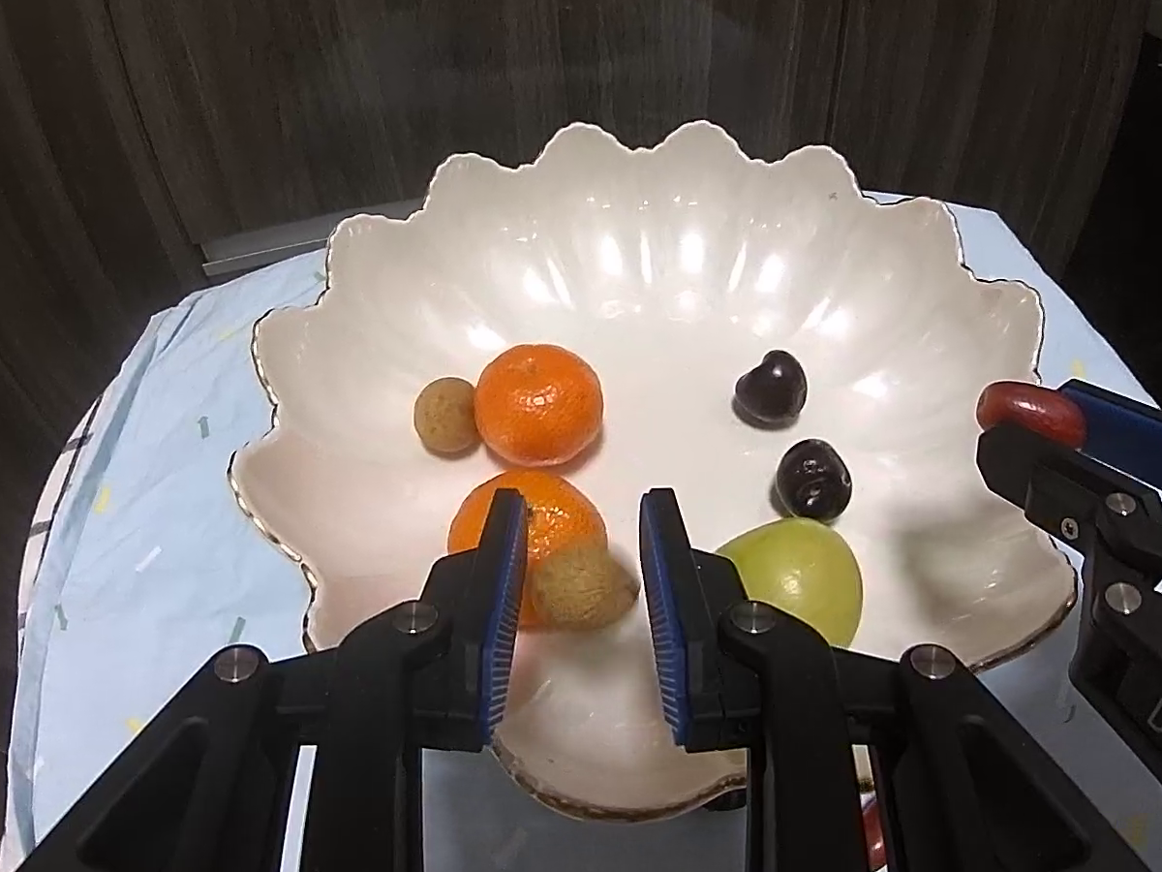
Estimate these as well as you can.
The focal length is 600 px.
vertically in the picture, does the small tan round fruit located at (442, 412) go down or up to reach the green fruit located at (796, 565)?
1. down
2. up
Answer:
1
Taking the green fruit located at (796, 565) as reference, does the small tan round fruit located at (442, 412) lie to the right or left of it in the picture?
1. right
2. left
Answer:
2
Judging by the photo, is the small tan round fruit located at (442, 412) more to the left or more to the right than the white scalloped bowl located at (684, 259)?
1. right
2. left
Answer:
2
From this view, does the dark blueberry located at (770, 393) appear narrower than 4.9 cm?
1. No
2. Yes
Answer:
2
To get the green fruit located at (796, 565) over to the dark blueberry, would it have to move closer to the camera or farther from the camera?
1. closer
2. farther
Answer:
2
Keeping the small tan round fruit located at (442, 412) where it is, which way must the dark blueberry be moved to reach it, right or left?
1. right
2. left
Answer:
2
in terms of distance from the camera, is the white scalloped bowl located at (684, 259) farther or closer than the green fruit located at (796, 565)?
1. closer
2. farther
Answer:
2
